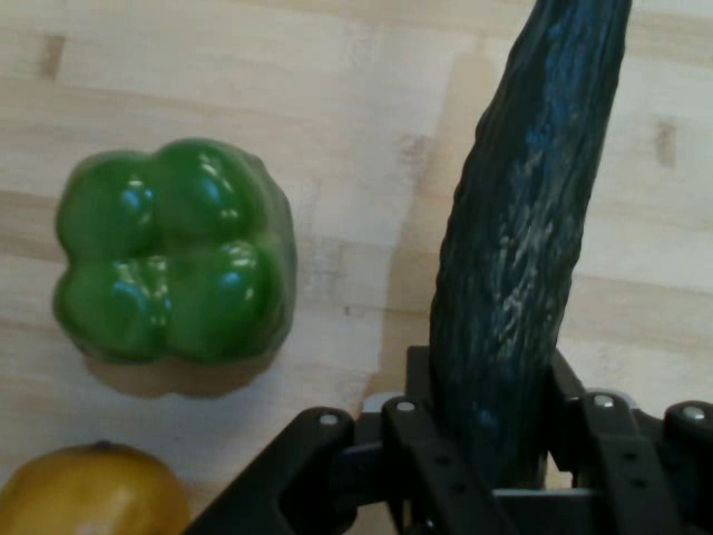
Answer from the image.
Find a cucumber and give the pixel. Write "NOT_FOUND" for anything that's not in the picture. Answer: <524, 223>
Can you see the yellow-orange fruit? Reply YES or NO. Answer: YES
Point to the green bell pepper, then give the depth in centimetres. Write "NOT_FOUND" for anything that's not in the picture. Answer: <172, 269>, 17.4 cm
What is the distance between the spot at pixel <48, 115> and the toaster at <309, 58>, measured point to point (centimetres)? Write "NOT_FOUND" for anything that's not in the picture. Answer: NOT_FOUND
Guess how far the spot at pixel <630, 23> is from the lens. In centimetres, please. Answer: 28.3 cm
